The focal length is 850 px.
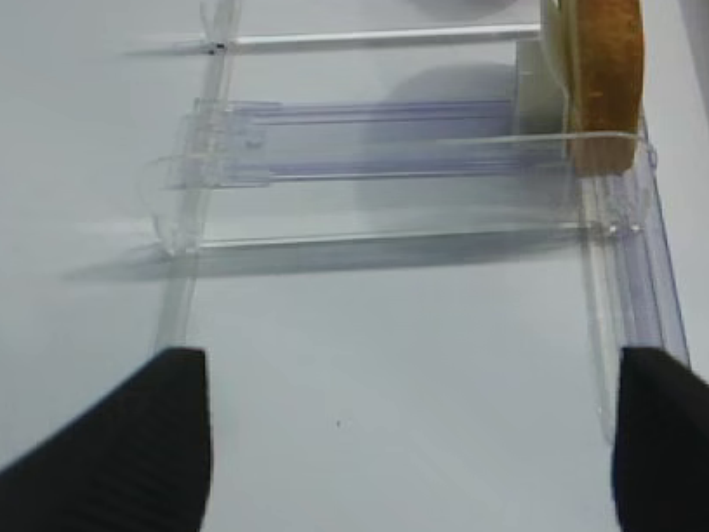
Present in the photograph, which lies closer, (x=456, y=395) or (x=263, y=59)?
(x=456, y=395)

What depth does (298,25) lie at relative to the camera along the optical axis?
15.45 inches

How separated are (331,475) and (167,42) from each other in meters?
0.214

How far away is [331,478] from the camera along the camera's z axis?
11.51 inches

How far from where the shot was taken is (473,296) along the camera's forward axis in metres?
0.317

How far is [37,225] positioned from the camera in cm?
35.6

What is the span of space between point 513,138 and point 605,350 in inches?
3.62

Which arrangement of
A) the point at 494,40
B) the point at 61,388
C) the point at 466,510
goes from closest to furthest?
the point at 466,510
the point at 61,388
the point at 494,40

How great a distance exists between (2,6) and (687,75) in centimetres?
32.0

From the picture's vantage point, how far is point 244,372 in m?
0.314

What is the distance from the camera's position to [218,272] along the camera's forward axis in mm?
335

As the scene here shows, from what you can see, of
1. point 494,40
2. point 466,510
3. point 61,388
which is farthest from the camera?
point 494,40

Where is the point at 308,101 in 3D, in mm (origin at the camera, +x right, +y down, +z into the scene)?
(-20, -72, 373)

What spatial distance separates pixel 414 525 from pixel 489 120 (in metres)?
0.168

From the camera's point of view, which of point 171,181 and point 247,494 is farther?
point 171,181

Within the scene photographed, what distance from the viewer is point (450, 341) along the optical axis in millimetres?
309

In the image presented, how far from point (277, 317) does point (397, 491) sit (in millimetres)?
78

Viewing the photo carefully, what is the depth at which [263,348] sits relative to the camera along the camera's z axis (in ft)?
1.041

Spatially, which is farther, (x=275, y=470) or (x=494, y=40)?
(x=494, y=40)

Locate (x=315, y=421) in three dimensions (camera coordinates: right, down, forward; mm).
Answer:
(-13, 54, 302)

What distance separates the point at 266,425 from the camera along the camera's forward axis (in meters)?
0.303

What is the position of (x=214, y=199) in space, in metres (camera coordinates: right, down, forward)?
(-0.057, -0.028, 0.351)

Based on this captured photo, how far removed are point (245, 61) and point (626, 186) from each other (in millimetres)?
177
